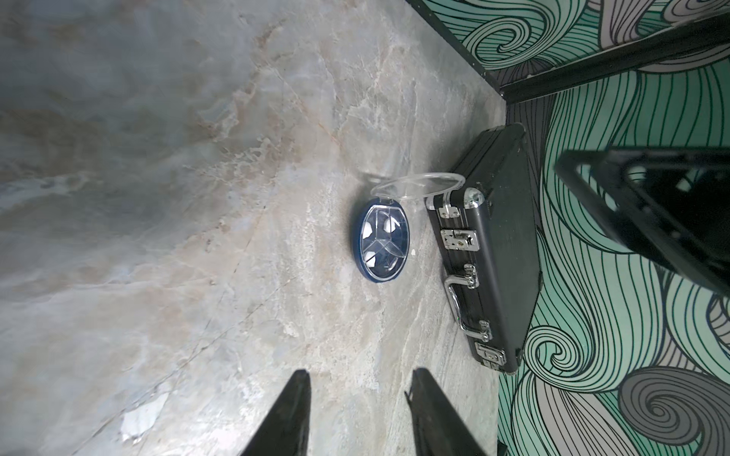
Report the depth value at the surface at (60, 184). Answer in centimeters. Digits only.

11.1

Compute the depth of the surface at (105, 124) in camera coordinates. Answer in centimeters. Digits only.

12.0

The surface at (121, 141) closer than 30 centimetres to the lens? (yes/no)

Yes

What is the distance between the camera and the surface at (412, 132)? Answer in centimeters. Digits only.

29.0

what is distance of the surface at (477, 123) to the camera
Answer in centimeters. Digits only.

42.5

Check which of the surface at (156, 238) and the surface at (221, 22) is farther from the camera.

surface at (221, 22)

